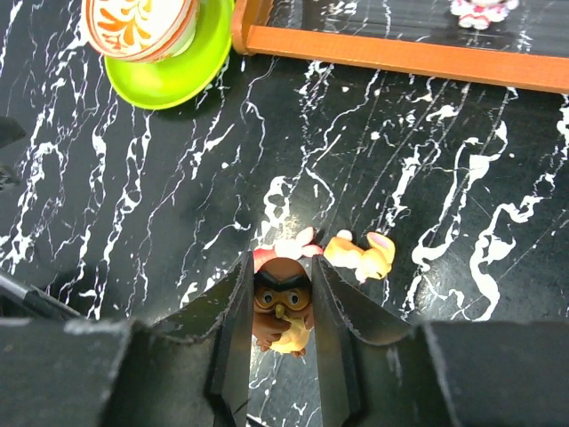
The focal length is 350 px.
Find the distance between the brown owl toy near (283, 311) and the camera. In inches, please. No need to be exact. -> I'd say 5 inches.
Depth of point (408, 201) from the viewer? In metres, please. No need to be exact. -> That's 0.27 metres.
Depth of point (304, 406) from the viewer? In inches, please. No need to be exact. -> Point (304, 406) sits about 11 inches away.
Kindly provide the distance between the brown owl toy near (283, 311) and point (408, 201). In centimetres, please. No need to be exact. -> About 17 centimetres, straight-line.
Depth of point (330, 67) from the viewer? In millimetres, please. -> Close to 298 millimetres.
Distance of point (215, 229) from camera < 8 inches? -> No.
